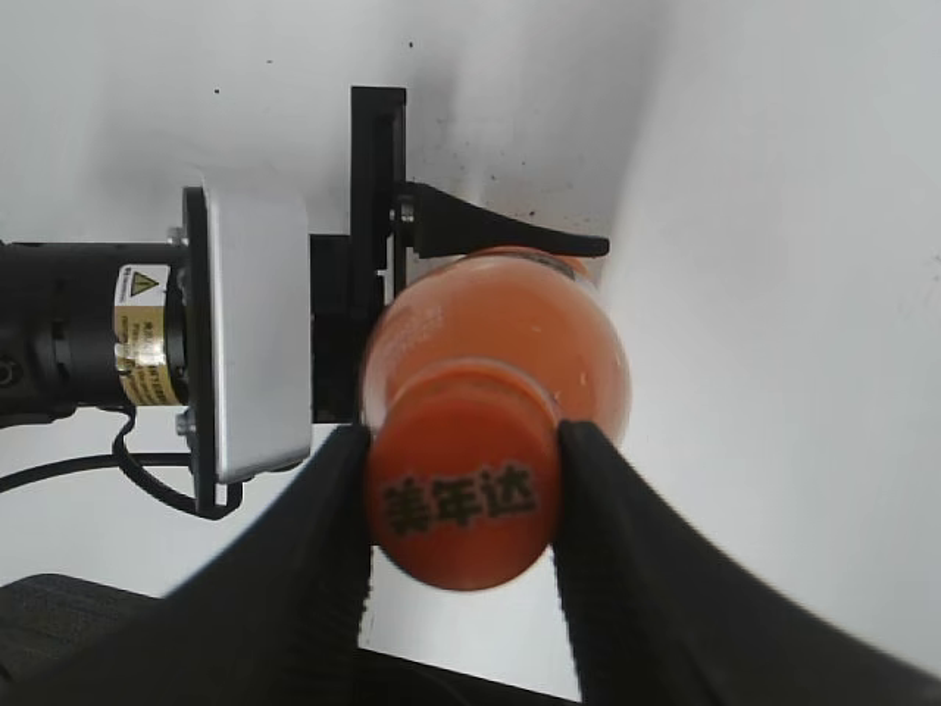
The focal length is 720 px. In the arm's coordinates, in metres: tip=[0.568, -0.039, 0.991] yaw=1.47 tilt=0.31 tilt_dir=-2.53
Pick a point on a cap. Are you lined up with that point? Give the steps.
Cap: pixel (463, 493)
Where the gripper would land: (467, 476)
Offset right in the picture ≈ 0.004 m
Offset up in the picture ≈ 0.007 m (measured in the arm's xy plane; from this camera angle, the point appears below the landing spot)
Picture right, in the arm's axes = (cos(yaw), sin(yaw)) = (cos(1.47), sin(1.47)) = (0.101, 0.995)
Picture up, in the arm's axes = (-sin(yaw), cos(yaw)) = (-0.995, 0.101)
Move = offset right × picture right + offset up × picture up = 0.004 × (0.101, 0.995) + 0.007 × (-0.995, 0.101) = (-0.007, 0.005) m
Target = tip + move = (0.568, -0.039) + (-0.007, 0.005) = (0.561, -0.034) m
Distance to move = √((-0.007)² + 0.005²) = 0.009 m
Lined up (within 0.02 m)? 0.009 < 0.02, so yes
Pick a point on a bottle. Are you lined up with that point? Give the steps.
Bottle: pixel (574, 355)
Where the gripper would land: (467, 476)
Offset right in the picture ≈ 0.016 m
Offset up in the picture ≈ 0.017 m
Picture right, in the arm's axes = (cos(yaw), sin(yaw)) = (cos(1.47), sin(1.47)) = (0.101, 0.995)
Picture up, in the arm's axes = (-sin(yaw), cos(yaw)) = (-0.995, 0.101)
Move = offset right × picture right + offset up × picture up = 0.016 × (0.101, 0.995) + 0.017 × (-0.995, 0.101) = (-0.015, 0.018) m
Target = tip + move = (0.568, -0.039) + (-0.015, 0.018) = (0.553, -0.021) m
Distance to move = √((-0.015)² + 0.018²) = 0.023 m
Lined up (within 0.02 m)? 0.023 ≥ 0.02, so no
